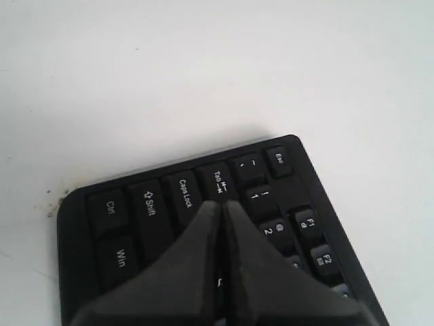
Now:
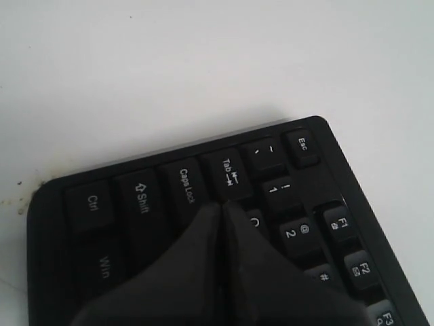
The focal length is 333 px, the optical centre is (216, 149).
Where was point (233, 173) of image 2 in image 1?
[223, 183]
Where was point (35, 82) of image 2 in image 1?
[58, 107]
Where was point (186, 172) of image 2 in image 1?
[185, 182]
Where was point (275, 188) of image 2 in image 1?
[256, 195]
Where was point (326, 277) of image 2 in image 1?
[296, 266]
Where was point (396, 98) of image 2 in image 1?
[362, 118]
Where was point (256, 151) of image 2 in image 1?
[241, 165]
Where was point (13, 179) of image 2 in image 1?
[43, 188]
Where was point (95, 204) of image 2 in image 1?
[112, 208]
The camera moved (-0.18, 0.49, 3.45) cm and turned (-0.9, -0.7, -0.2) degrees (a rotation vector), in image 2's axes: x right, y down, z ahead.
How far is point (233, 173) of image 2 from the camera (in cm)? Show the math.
Match in image 1: (223, 183)
Lens distortion: small
With the camera's turn undone = (223, 183) rotated by (0.9, 0.7, 0.2) degrees = (227, 178)
Parallax in x = 227 − 233 = -6 px, too small to triangulate
Estimated depth ≈ 14.4 cm
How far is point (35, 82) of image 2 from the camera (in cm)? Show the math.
Match in image 1: (58, 107)
Lens distortion: small
With the camera's turn undone = (58, 107) rotated by (0.9, 0.7, 0.2) degrees = (63, 101)
Parallax in x = 63 − 35 = 28 px
Pixels from centre = 63 − 216 = -153 px
Depth = (focal length × move right − pixels from centre × move ahead) / parallax = (333 × (-0.18) − (-153) × 3.45) / 28 = (-59.94 − (-527.85)) / 28 = 467.91 / 28 = 16.7 cm
